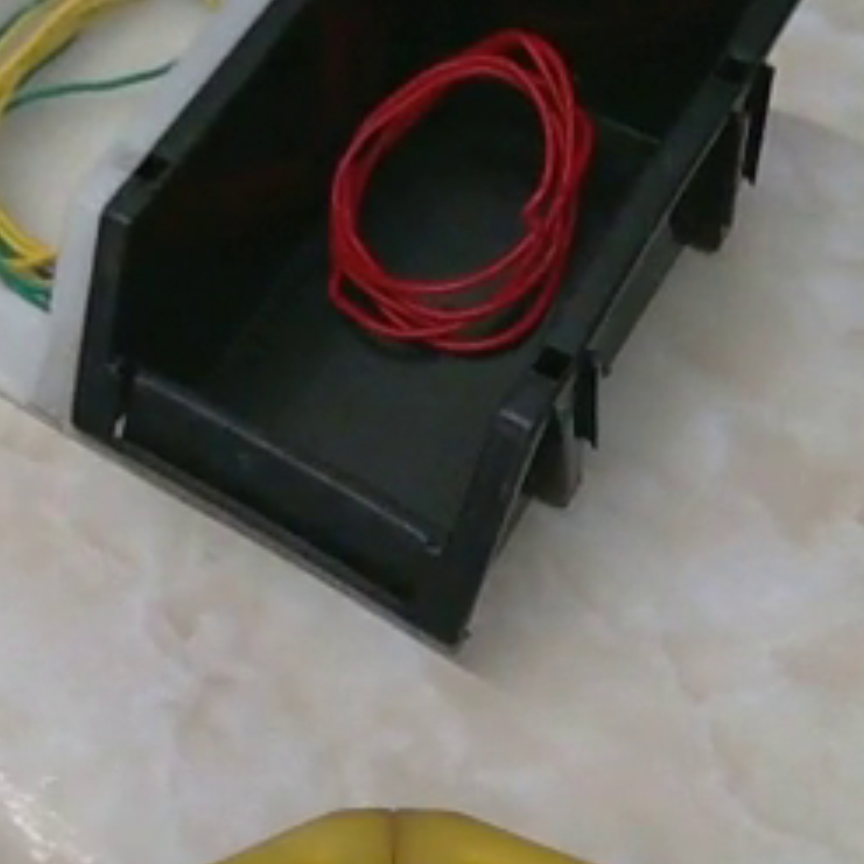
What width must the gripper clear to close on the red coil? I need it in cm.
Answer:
7.3 centimetres.
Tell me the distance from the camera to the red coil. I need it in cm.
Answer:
38.4 centimetres.
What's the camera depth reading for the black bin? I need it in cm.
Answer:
37.3 centimetres.
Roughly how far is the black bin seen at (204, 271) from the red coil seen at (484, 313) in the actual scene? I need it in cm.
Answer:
7.8 centimetres.
